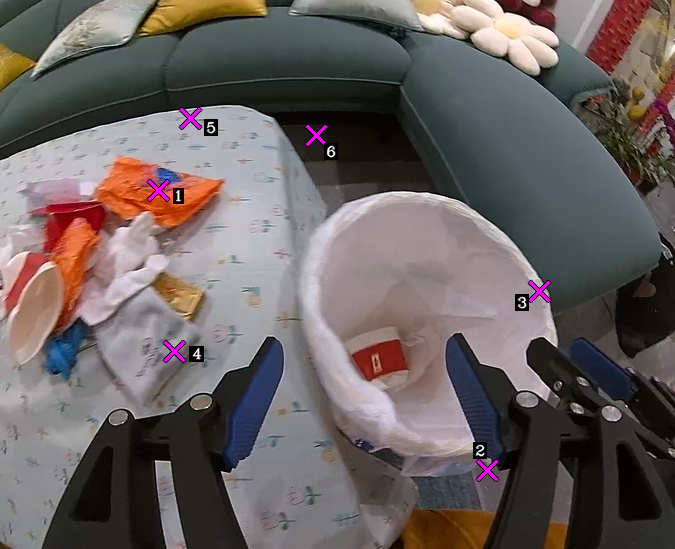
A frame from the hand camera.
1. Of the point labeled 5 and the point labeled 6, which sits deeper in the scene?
point labeled 6
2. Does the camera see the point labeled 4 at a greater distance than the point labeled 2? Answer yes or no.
No
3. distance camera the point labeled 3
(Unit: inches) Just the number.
10.9
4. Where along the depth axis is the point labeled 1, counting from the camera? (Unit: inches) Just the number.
10.5
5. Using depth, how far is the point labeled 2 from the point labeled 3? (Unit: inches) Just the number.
22.8
